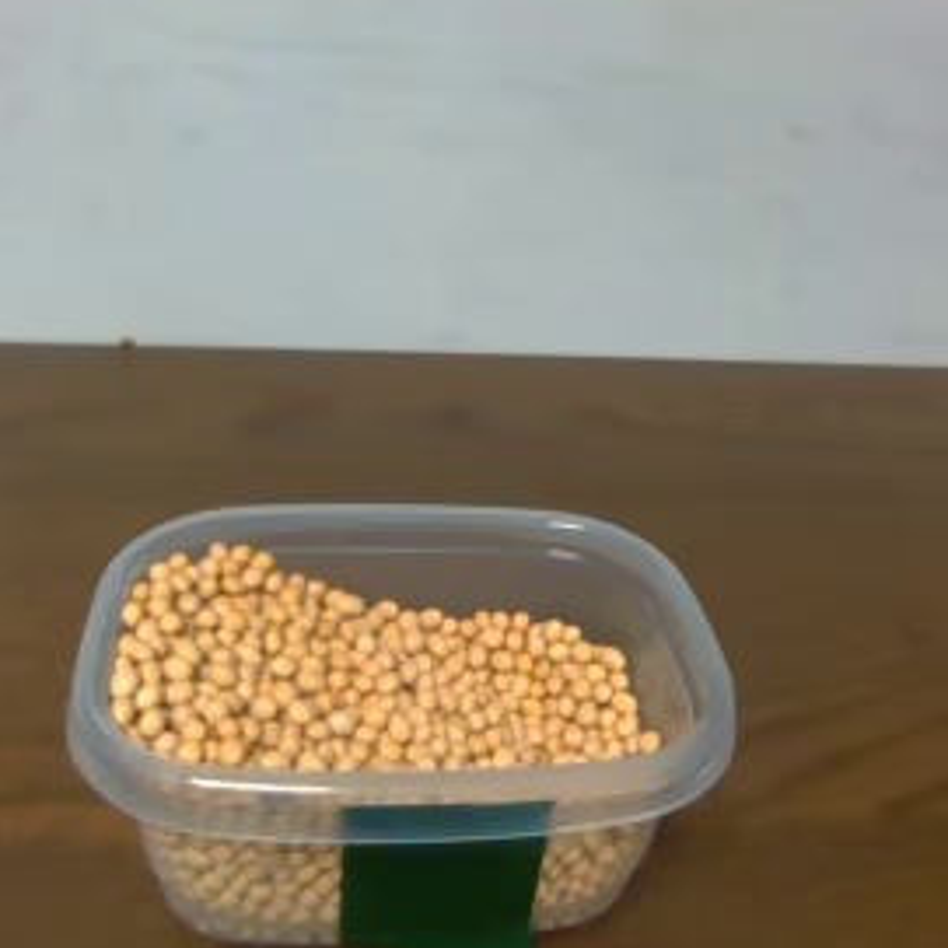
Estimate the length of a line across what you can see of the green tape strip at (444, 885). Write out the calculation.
Physical span ≈ 4.6 cm
Edge pixels: (341, 885), (536, 885)
Apparent span = 536 - 341 = 195 px
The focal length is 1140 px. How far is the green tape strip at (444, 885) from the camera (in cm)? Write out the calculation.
Distance = focal length × physical span / apparent span = 1140 × 4.6 / 195 = 26.9 cm
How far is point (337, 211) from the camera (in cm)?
57.3
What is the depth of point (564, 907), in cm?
28.3
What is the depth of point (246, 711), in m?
0.268
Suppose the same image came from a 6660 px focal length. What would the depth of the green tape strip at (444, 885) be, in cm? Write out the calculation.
Distance = focal length × physical span / apparent span = 6660 × 4.6 / 195 = 157.1 cm
